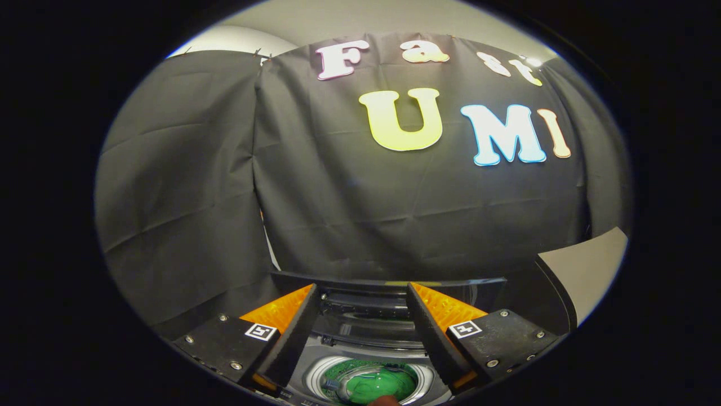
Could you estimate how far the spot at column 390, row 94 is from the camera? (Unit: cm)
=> 57.9cm
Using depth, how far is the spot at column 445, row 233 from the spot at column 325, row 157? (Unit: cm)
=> 54.4cm
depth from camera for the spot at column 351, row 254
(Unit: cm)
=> 65.6cm
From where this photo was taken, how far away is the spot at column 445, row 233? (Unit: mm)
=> 620mm
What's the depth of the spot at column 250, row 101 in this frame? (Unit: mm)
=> 562mm
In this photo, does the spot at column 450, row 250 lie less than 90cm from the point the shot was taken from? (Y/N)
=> Y
